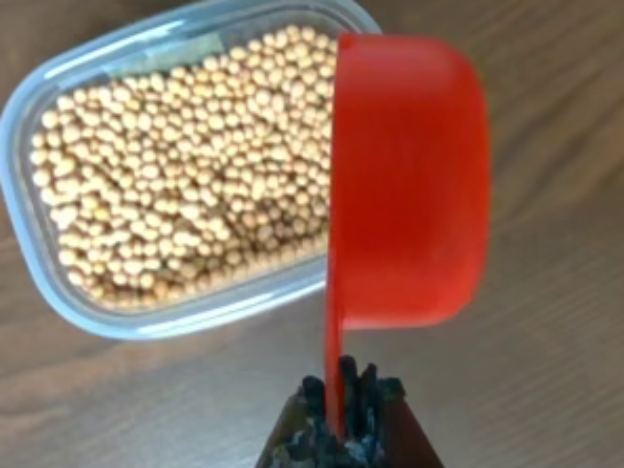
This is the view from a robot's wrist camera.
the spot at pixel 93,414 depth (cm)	33.4
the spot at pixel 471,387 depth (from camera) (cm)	33.7
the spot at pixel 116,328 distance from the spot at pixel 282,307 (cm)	9.5
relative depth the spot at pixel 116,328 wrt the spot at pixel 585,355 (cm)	-7.5
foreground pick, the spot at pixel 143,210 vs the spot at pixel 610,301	spot at pixel 143,210
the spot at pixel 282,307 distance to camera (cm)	33.6
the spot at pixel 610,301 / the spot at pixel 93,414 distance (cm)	26.0
